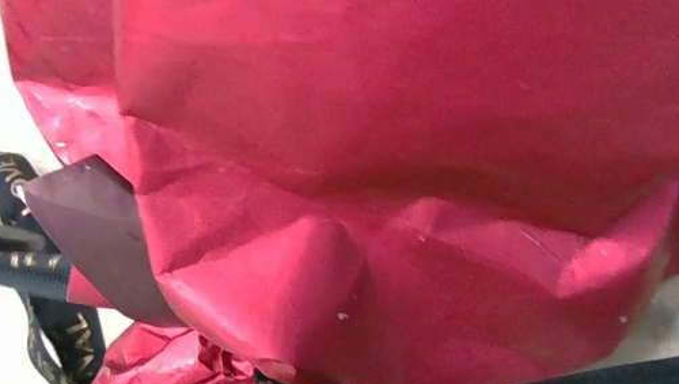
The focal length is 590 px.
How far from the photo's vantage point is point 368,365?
99 millimetres

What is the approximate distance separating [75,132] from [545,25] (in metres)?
0.077

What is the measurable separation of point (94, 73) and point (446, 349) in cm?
7.9

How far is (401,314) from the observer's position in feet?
0.327

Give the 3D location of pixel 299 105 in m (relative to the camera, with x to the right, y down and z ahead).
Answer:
(-0.006, -0.012, 0.080)

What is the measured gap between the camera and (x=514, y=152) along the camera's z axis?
84 millimetres

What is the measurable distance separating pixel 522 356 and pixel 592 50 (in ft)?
0.197

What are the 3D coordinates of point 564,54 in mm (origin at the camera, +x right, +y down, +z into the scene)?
(27, -16, 74)

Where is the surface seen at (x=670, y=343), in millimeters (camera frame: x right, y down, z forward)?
(60, 28, 108)

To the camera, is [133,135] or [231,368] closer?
[133,135]

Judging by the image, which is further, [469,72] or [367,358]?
[367,358]

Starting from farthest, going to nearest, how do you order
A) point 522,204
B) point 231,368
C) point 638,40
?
point 231,368, point 522,204, point 638,40

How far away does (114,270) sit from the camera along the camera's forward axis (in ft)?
0.338

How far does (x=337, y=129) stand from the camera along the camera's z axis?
0.082m

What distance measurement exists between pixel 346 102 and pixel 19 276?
116 millimetres

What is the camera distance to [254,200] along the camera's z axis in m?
0.091

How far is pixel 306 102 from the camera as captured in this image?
80mm

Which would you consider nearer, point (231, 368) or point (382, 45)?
point (382, 45)

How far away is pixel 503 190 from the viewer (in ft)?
0.298

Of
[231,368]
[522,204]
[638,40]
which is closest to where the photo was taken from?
[638,40]

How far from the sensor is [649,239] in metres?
0.093

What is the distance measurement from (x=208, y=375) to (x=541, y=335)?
76 millimetres

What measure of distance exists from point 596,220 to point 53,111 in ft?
0.305
